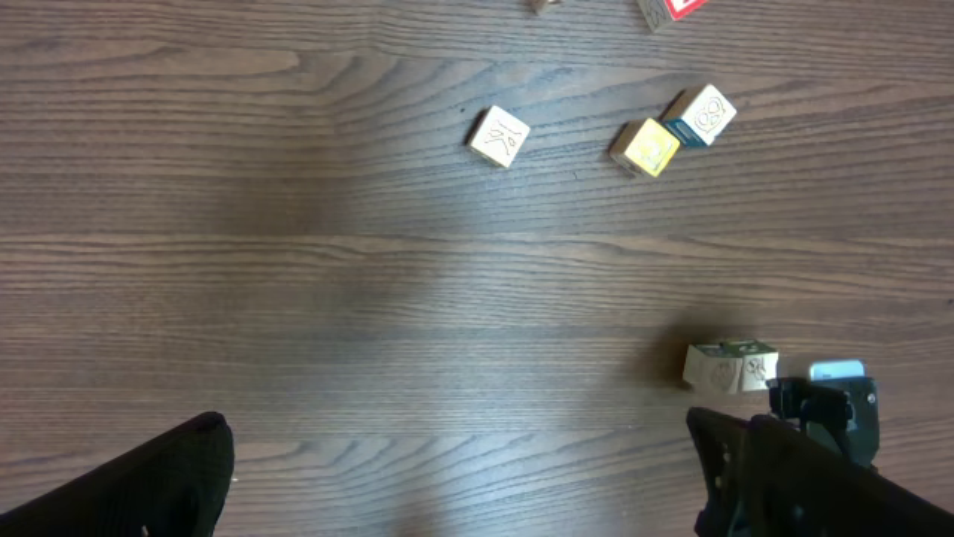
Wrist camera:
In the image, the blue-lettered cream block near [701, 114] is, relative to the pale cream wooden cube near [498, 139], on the right.
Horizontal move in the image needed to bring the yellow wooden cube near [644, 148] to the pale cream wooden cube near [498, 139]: left.
